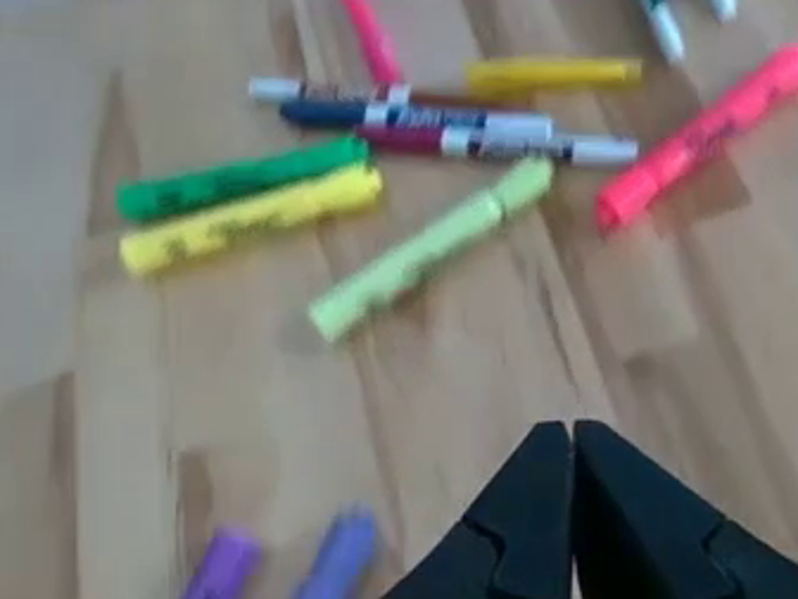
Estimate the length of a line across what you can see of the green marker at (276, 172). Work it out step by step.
Actual span ≈ 12.3 cm
Endpoints: (117, 207), (368, 152)
Span in the image = √((368 - 117)² + (207 - 152)²) = 257 px
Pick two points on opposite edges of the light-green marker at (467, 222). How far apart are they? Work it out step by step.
Actual span ≈ 12.1 cm
Endpoints: (317, 326), (550, 165)
Span in the image = √((550 - 317)² + (326 - 165)²) = 283 px
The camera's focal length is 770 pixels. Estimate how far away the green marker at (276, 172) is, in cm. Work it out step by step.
Depth = focal length × actual span / span in the image = 770 × 12.3 / 257 = 36.9 cm
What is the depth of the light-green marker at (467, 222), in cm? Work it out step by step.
Depth = focal length × actual span / span in the image = 770 × 12.1 / 283 = 32.9 cm
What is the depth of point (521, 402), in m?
0.304
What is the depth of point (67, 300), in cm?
36.0
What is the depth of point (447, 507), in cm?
29.0
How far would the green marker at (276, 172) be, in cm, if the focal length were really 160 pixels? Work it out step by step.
Depth = focal length × actual span / span in the image = 160 × 12.3 / 257 = 7.7 cm
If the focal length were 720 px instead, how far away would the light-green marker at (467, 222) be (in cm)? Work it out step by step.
Depth = focal length × actual span / span in the image = 720 × 12.1 / 283 = 30.8 cm
